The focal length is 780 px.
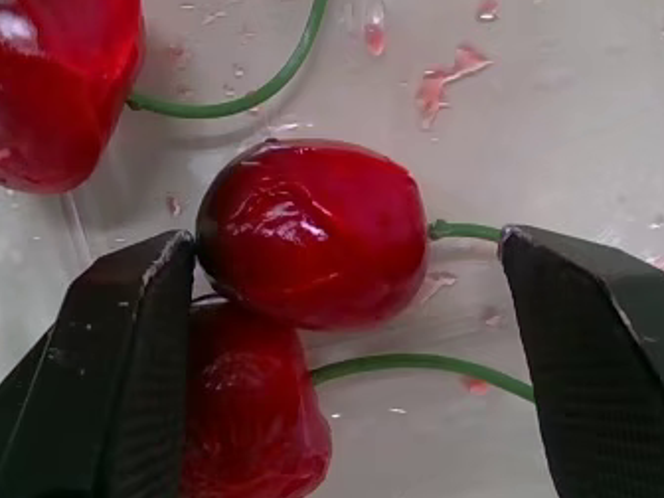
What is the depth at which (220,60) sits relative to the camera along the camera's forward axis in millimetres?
112

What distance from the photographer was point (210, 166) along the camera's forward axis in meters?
0.115

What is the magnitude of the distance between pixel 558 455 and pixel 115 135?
0.077m

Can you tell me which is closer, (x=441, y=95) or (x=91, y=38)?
(x=91, y=38)

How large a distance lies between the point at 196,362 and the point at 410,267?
0.031 meters

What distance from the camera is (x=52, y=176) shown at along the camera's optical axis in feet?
0.308

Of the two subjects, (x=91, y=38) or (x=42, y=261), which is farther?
(x=42, y=261)

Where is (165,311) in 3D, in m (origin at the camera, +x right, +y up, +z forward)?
(-0.019, -0.007, 0.088)

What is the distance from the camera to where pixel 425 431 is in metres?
0.125

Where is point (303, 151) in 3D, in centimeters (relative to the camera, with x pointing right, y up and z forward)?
(-0.4, 1.3, 10.3)

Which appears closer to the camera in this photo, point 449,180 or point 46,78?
point 46,78

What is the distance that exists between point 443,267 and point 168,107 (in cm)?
4.8

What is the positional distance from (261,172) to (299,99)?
0.061 ft

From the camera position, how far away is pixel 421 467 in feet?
0.412

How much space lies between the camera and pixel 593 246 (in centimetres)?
10.5

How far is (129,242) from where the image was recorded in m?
0.117

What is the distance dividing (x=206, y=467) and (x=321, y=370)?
26mm

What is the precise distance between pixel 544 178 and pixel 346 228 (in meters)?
0.038

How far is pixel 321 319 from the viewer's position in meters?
0.103

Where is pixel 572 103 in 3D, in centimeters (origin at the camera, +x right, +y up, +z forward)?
(3.6, 2.2, 11.7)

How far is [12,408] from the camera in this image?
6.6 cm
